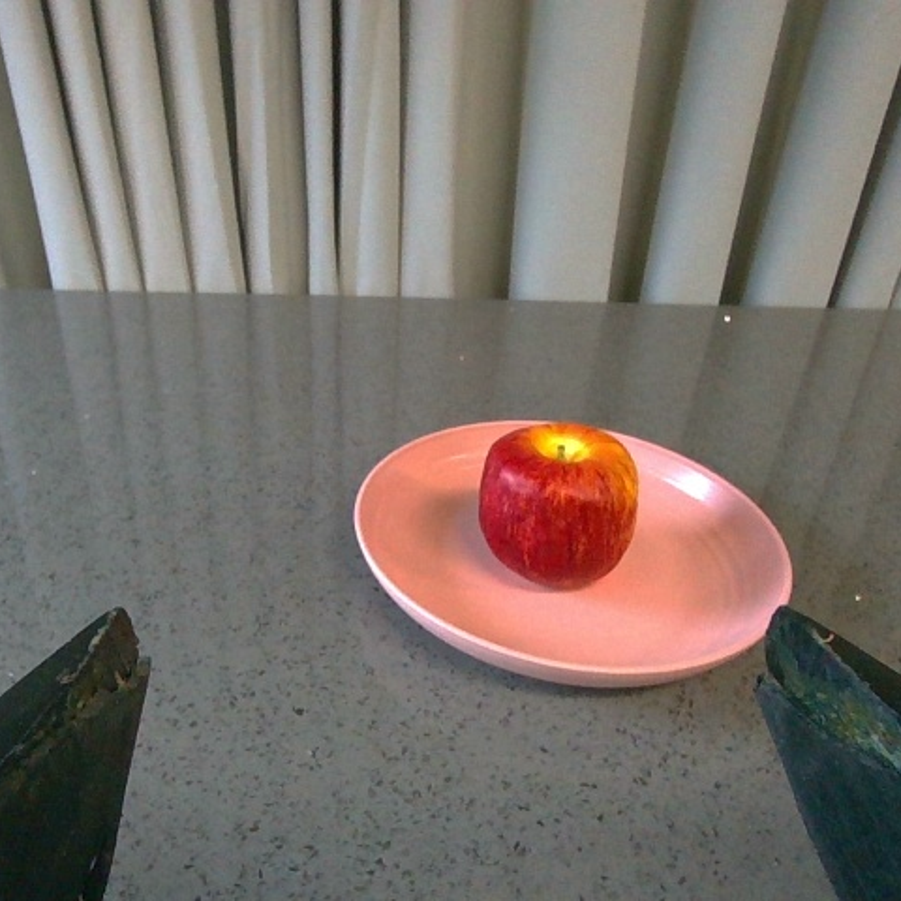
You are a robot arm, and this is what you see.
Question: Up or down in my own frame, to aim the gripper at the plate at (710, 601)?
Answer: down

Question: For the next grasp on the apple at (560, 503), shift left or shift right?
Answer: right

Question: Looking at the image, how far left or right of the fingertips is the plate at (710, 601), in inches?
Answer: right: 5.5 in

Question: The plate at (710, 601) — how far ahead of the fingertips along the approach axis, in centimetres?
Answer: 17.6 cm

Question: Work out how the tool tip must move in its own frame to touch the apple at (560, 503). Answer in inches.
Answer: right: 2.7 in; down: 3.8 in; forward: 6.9 in

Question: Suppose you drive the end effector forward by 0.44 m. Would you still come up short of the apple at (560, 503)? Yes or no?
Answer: no

